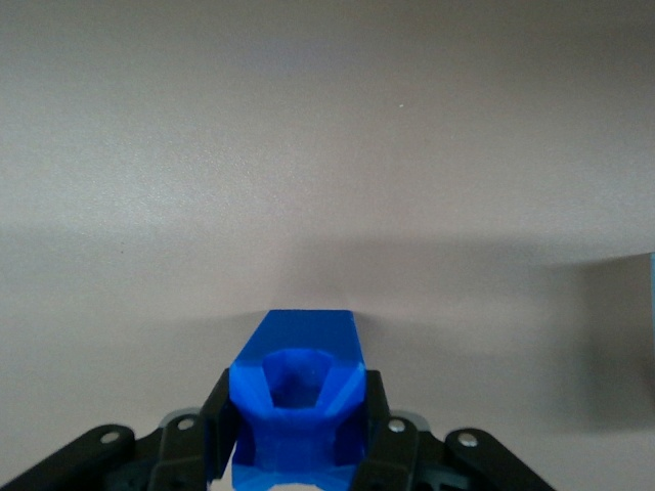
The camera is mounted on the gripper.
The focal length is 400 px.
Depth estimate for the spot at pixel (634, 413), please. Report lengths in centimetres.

approximately 20.9 cm

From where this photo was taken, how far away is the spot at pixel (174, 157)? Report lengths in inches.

approximately 8.1 in

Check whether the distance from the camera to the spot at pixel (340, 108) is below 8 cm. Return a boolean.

false

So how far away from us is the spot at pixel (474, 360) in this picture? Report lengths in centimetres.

approximately 20.9 cm

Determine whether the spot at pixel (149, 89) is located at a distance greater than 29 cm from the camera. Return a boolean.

false

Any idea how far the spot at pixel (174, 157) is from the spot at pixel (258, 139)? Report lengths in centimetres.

approximately 4.5 cm

